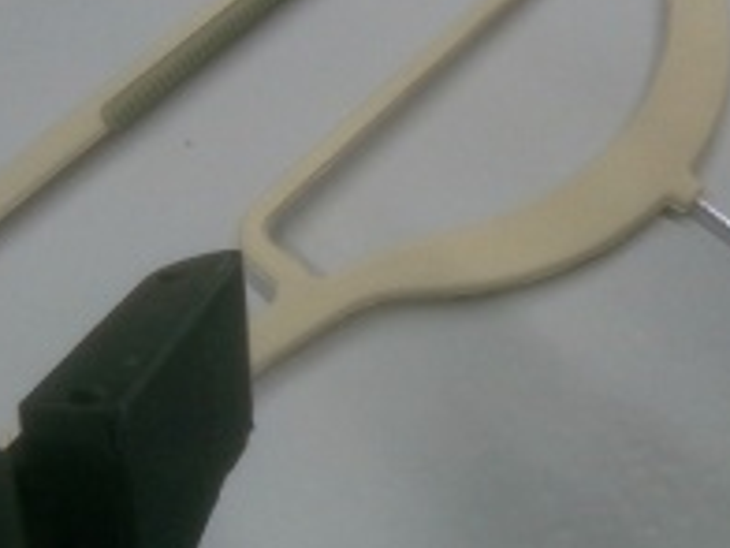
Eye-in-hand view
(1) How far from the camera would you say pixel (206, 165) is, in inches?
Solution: 8.1 inches
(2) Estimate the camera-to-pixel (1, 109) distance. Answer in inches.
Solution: 8.8 inches
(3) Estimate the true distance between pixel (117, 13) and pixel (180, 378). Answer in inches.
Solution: 7.2 inches
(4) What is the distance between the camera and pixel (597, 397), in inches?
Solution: 6.5 inches
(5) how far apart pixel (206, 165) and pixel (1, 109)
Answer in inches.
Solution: 2.5 inches
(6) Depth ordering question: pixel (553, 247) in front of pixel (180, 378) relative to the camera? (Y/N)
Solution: N
